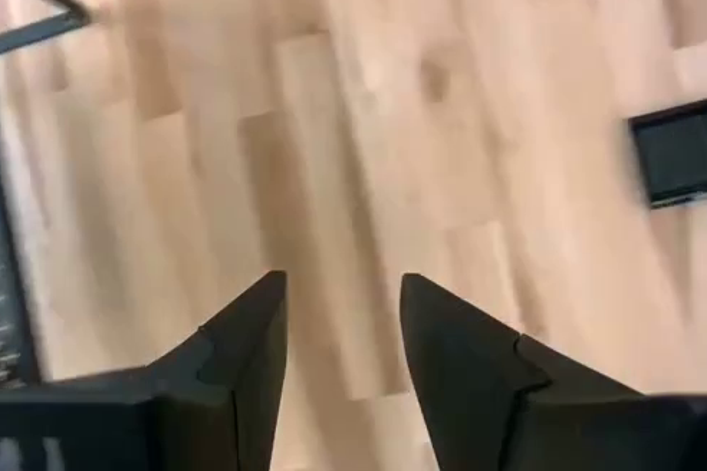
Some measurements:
how far do I still have to push forward to be even with the small square black plate at column 694, row 161
(in m) A rough figure will do. Reply in plain English. Along the gripper's pointing direction, the small square black plate at column 694, row 161 lies ahead of the fingertips by 0.20 metres.
If I wanted my jaws lined up with the small square black plate at column 694, row 161, how far would I slide sideways, in m? A rough figure will do. Reply in plain English. Taken left-right from the claw, the small square black plate at column 694, row 161 is located 0.24 metres right.
